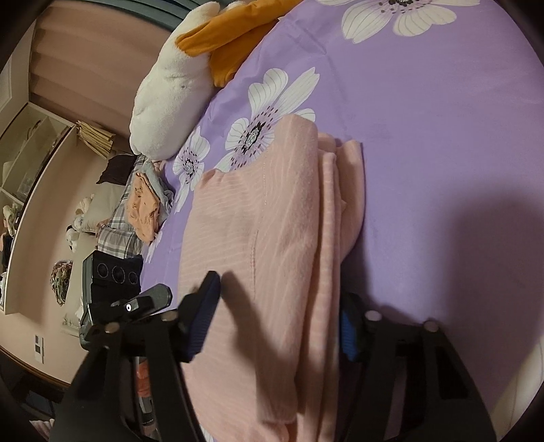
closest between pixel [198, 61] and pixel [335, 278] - pixel [335, 278]
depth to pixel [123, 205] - 108.3 centimeters
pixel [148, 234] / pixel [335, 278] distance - 76.7 centimeters
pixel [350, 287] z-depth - 9.9 centimeters
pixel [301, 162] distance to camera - 10.3 centimeters
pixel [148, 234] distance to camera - 67.5 centimeters
